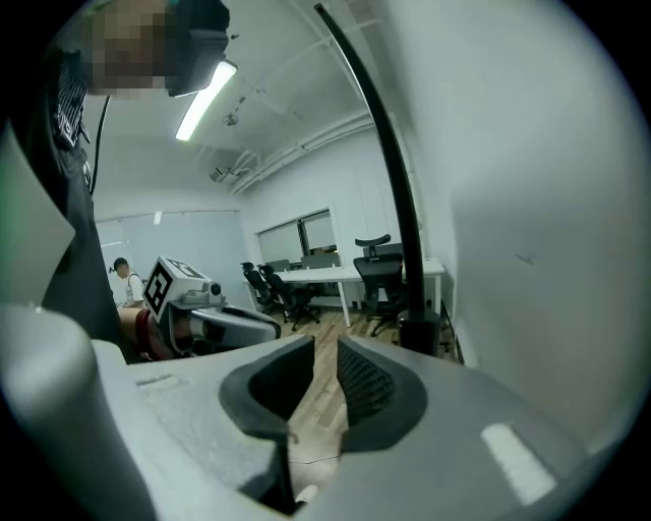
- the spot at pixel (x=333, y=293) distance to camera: 2.88 m
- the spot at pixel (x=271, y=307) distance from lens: 3.02 m
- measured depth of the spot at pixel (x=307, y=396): 1.00 m
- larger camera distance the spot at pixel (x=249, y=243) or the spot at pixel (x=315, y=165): the spot at pixel (x=249, y=243)
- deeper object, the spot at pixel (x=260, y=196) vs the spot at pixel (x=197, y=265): the spot at pixel (x=260, y=196)
